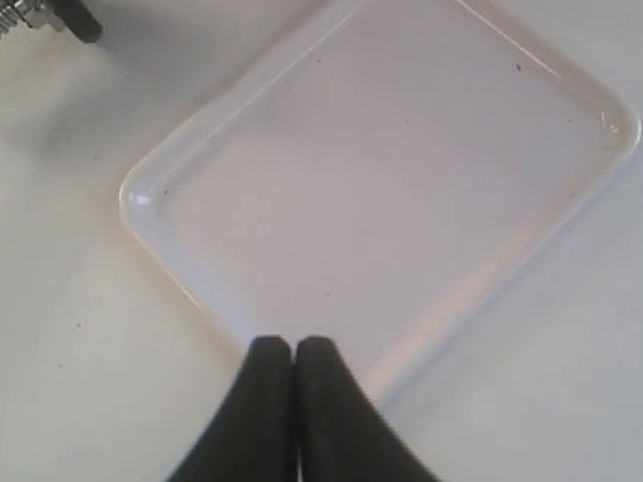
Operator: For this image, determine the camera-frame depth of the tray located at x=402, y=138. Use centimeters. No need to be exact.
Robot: 47
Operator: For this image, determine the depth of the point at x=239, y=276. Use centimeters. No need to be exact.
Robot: 43
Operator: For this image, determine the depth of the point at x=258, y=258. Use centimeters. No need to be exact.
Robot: 44
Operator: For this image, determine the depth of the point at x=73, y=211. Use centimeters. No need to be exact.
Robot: 45
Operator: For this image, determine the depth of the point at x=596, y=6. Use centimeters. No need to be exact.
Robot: 51
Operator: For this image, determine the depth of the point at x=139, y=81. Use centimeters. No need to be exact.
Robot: 49
